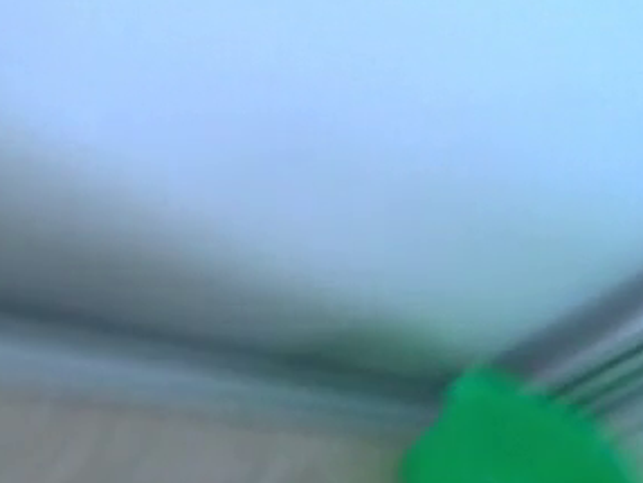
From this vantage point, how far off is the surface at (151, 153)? Its depth is about 22.5 inches.
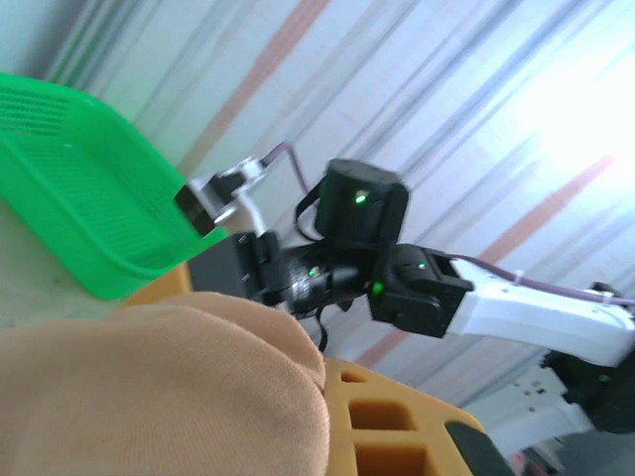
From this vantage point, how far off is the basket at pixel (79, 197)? Its depth is about 23.7 inches.
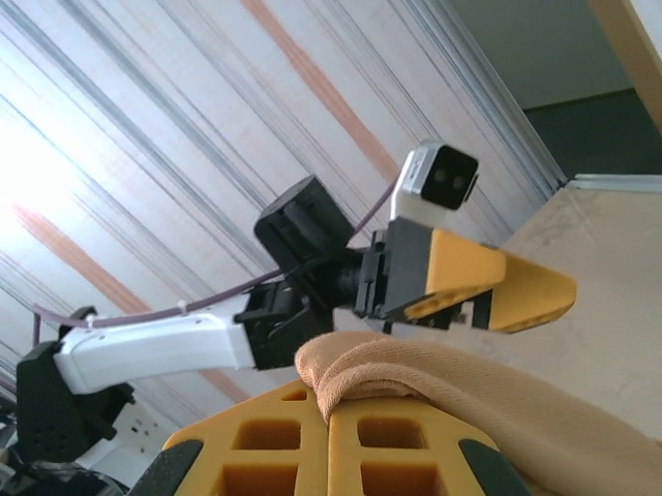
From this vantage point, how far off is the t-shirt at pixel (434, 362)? Its depth is about 3.2 inches.
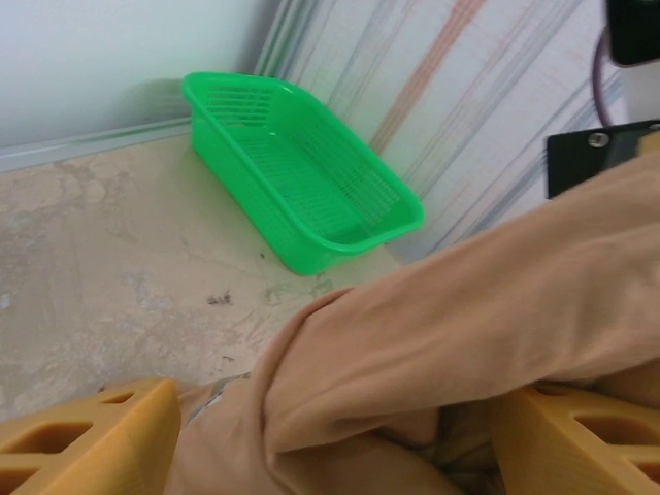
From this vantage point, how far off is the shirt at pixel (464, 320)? Its depth is about 3.0 inches.
